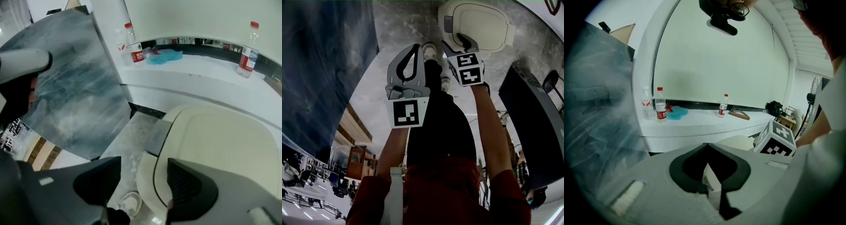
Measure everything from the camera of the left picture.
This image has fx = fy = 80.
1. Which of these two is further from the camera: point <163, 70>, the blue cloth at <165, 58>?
the blue cloth at <165, 58>
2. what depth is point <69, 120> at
approximately 321 millimeters
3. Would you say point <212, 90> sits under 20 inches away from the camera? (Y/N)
Y
